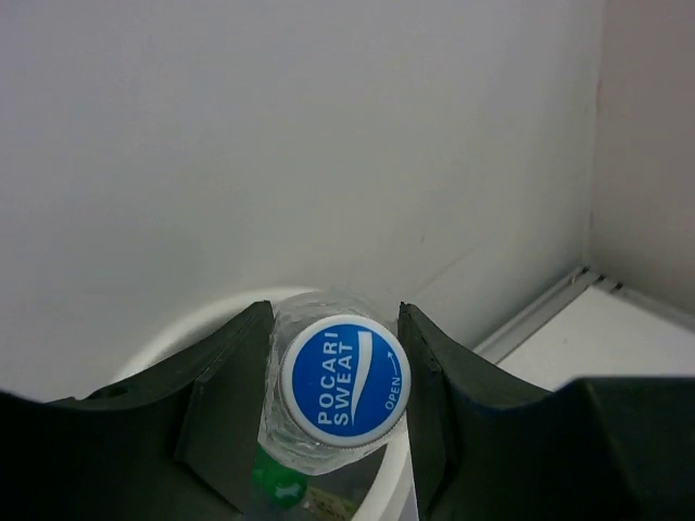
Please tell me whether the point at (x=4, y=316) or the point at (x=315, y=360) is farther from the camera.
the point at (x=4, y=316)
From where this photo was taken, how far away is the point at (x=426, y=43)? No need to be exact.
0.42 m
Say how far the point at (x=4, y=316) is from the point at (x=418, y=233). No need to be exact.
0.41 m
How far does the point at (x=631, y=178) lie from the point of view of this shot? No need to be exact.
0.63 m
